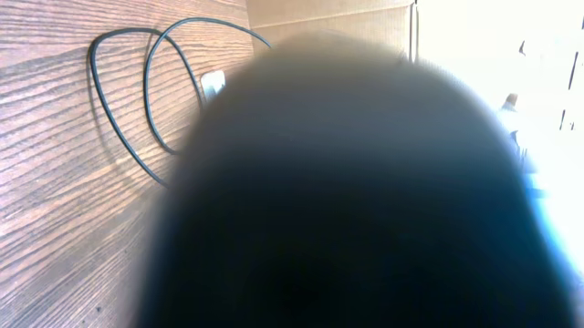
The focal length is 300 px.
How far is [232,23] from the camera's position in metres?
0.703

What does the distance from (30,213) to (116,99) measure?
150mm

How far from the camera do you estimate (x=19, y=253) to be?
0.227 meters

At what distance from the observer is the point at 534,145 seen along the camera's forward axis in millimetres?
841

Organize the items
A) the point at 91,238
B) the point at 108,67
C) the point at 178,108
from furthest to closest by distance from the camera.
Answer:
the point at 178,108, the point at 108,67, the point at 91,238

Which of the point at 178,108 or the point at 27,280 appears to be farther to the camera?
the point at 178,108

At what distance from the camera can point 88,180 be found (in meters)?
0.290

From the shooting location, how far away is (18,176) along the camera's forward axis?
23.0 cm

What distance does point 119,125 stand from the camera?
1.104 ft

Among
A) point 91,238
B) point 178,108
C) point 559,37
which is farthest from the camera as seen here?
point 559,37

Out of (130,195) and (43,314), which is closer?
(43,314)

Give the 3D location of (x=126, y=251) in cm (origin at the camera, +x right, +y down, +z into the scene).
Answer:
(-18.8, 9.8, 33.2)

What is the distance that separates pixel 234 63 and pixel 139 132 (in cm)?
39.5

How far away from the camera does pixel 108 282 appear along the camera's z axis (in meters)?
0.305

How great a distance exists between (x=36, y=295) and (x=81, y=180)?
4.01 inches

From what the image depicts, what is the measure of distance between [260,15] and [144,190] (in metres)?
0.658

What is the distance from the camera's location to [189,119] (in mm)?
482

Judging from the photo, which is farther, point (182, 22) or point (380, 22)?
point (380, 22)

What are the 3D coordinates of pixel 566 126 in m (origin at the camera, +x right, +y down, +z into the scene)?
(0.753, -0.109, 0.809)

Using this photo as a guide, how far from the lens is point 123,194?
0.334m

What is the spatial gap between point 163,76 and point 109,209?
0.678 ft

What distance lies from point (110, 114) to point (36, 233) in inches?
5.29

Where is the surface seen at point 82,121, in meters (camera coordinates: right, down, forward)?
(-0.207, -0.043, 0.288)
